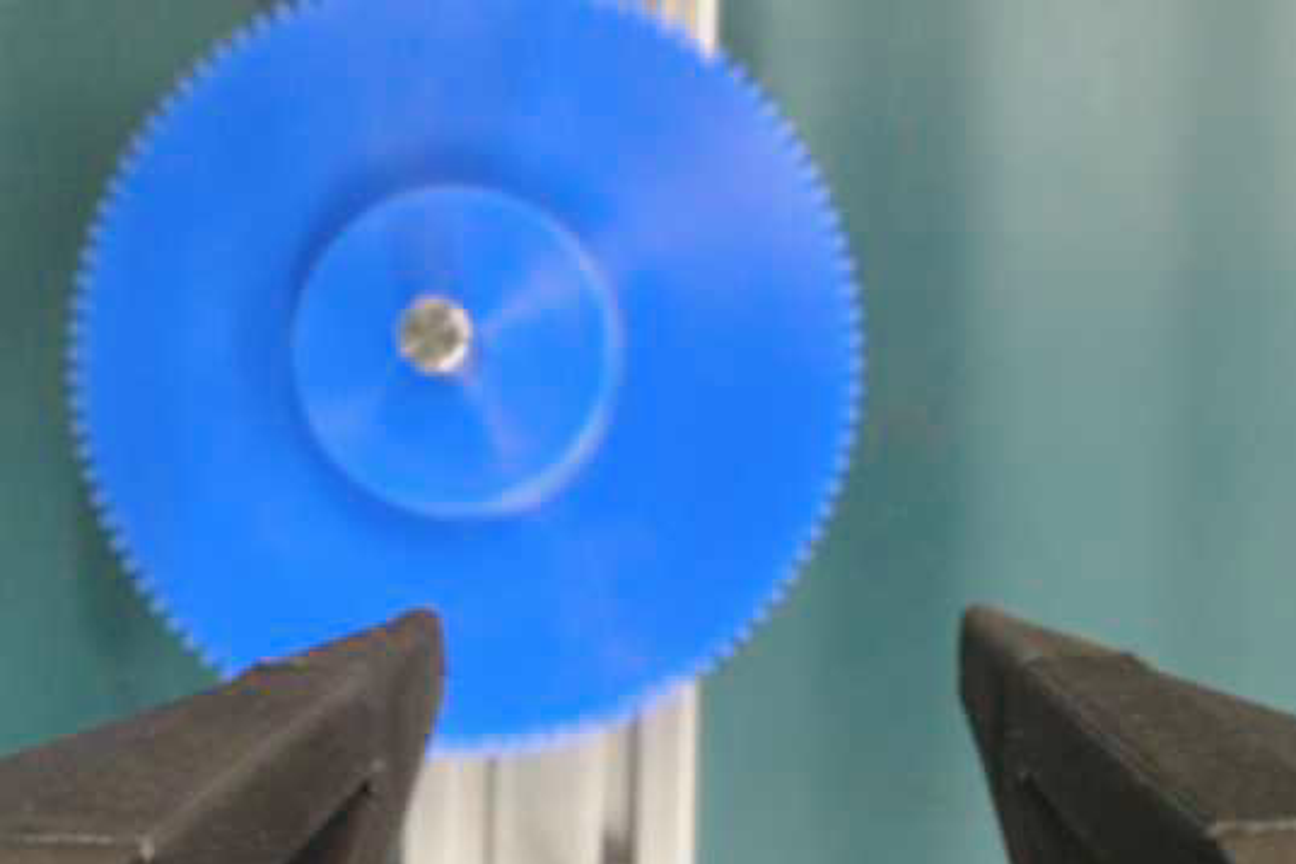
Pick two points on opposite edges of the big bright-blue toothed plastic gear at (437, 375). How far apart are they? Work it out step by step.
Real size ~ 15.6 cm
Edges: (73, 375), (860, 375)
Apparent size = 860 - 73 = 787 px
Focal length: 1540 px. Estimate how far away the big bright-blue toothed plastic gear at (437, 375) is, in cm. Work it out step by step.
Distance from the camera = focal length * real size / apparent size = 1540 * 15.6 / 787 = 30.5 cm
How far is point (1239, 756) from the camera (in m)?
0.108
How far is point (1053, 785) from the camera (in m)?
0.130
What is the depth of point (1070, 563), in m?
0.353
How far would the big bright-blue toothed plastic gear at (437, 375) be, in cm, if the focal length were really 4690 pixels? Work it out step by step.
Distance from the camera = focal length * real size / apparent size = 4690 * 15.6 / 787 = 93.0 cm
